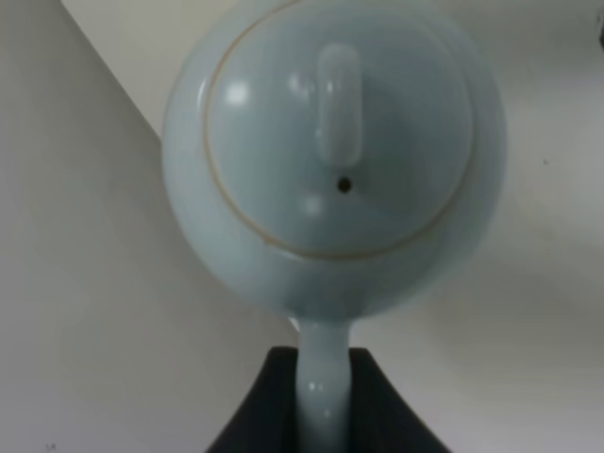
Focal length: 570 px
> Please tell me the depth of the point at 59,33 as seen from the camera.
It's roughly 13.1 in from the lens.
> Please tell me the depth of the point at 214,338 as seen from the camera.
It's roughly 12.5 in from the lens.
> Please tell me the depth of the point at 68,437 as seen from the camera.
It's roughly 10.9 in from the lens.
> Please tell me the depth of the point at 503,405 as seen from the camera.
It's roughly 9.3 in from the lens.
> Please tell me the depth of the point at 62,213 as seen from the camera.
It's roughly 11.9 in from the lens.
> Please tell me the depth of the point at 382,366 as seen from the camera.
It's roughly 10.7 in from the lens.
